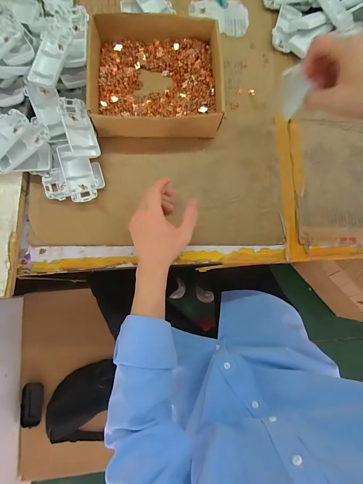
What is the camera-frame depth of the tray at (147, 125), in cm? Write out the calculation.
Opposite edges: (87, 75), (223, 75)
Actual span across the view ~ 23.0 cm
Span in the image = 223 - 87 = 136 px
Focal length ~ 260 px
Distance from the camera = focal length * actual span / span in the image = 260 * 23.0 / 136 = 44.0 cm
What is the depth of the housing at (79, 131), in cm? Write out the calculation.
Opposite edges: (72, 99), (89, 158)
Actual span across the view ~ 9.8 cm
Span in the image = sqrt((89 - 72)**2 + (158 - 99)**2) = 61 px
Distance from the camera = focal length * actual span / span in the image = 260 * 9.8 / 61 = 41.8 cm
